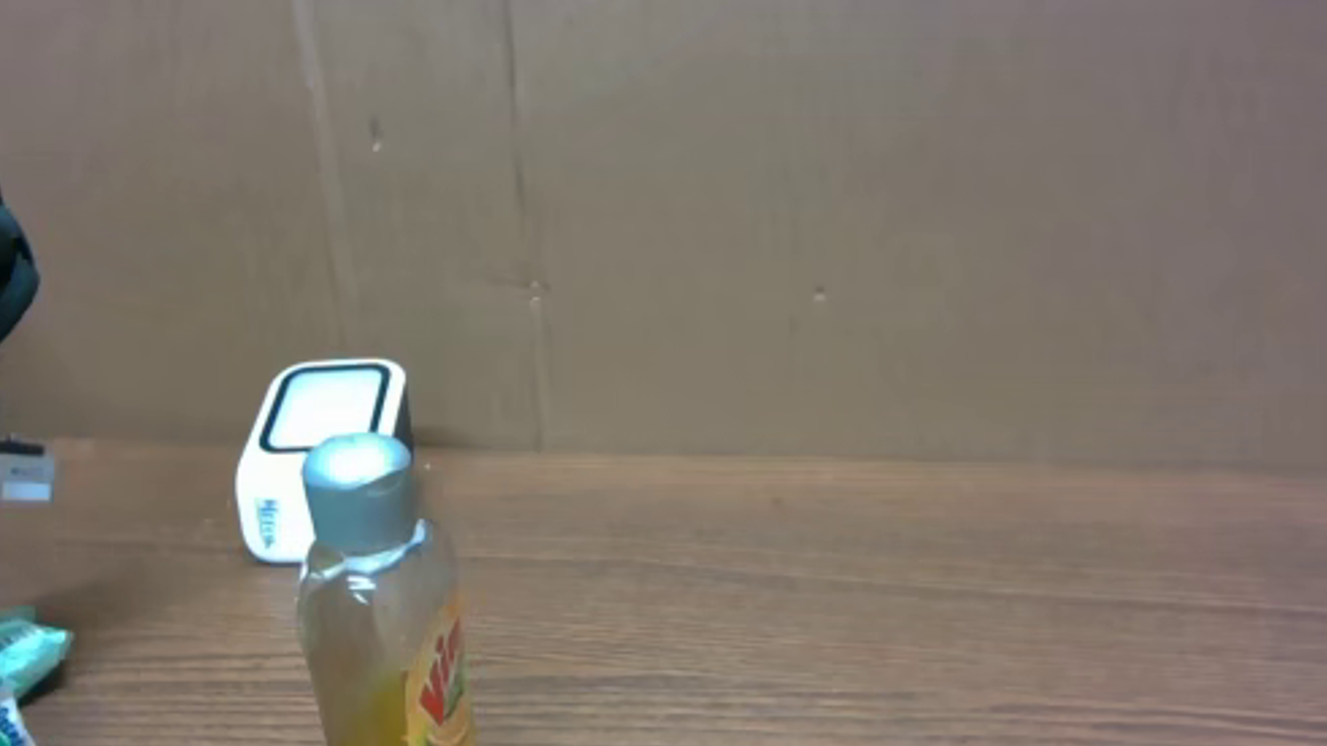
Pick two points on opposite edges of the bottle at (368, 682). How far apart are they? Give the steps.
Real size: about 4.5 cm
Opposite edges: (314, 691), (464, 667)
Apparent size = sqrt((464 - 314)^2 + (691 - 667)^2) = 152 px
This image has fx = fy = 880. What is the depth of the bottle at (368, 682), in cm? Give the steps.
Depth = focal length * real size / apparent size = 880 * 4.5 / 152 = 26.1 cm
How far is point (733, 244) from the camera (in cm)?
56.5
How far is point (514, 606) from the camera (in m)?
0.466
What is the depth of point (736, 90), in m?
0.527
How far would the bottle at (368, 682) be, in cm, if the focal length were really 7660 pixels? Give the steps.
Depth = focal length * real size / apparent size = 7660 * 4.5 / 152 = 226.8 cm
